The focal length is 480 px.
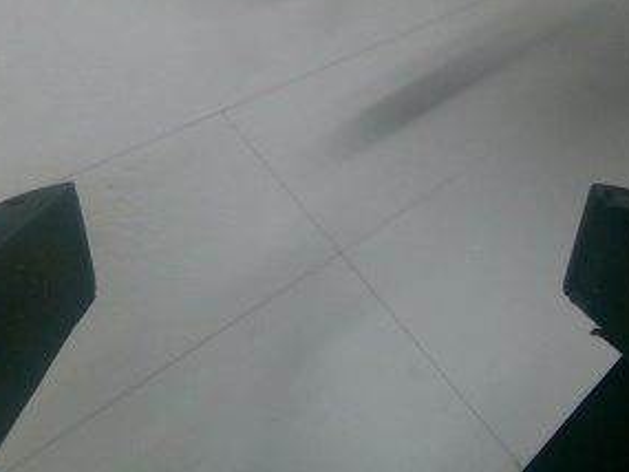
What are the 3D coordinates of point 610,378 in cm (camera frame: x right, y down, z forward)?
(12.5, 6.1, 20.5)

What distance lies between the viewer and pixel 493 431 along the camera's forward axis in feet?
0.606

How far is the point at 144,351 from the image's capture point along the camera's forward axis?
17.2cm

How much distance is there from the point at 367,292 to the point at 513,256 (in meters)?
0.077

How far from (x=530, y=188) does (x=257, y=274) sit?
151 mm

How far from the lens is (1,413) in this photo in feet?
0.206

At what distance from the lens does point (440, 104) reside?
0.269m

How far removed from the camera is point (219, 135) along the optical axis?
22.8 centimetres

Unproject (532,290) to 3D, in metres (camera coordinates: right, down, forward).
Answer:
(0.099, 0.025, 0.221)

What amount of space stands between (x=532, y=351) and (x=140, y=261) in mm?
168

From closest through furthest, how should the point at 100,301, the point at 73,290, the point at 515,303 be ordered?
the point at 73,290 → the point at 100,301 → the point at 515,303

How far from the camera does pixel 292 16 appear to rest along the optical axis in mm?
281

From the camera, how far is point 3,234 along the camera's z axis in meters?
0.064

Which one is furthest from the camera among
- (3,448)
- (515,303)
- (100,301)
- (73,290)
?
(515,303)

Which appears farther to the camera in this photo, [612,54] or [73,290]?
[612,54]

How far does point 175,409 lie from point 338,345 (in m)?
0.065

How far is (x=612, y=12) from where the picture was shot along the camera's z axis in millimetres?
354

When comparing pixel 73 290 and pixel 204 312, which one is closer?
pixel 73 290

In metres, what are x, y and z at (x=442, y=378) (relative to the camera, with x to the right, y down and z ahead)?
(0.051, 0.057, 0.191)

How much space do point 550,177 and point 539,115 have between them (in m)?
0.045

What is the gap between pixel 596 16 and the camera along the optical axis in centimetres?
34.7

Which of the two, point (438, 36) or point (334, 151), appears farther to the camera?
point (438, 36)

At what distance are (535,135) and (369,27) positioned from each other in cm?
11.5
